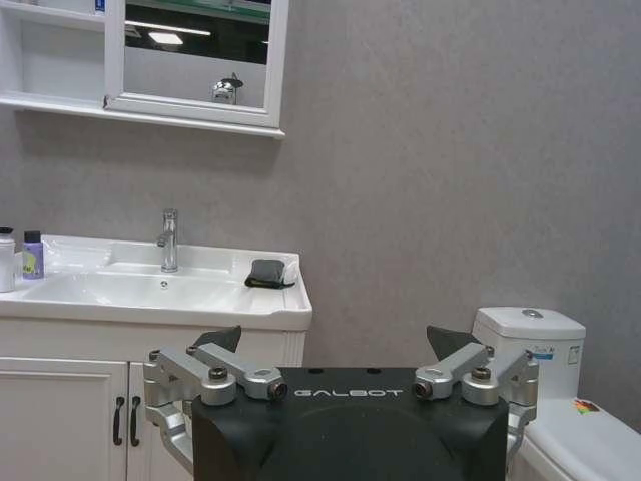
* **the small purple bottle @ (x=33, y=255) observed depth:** 1005 mm
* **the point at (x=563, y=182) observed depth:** 1442 mm
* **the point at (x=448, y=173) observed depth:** 1379 mm
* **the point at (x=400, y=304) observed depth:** 1444 mm
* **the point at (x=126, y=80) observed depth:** 1100 mm
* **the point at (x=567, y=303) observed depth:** 1543 mm
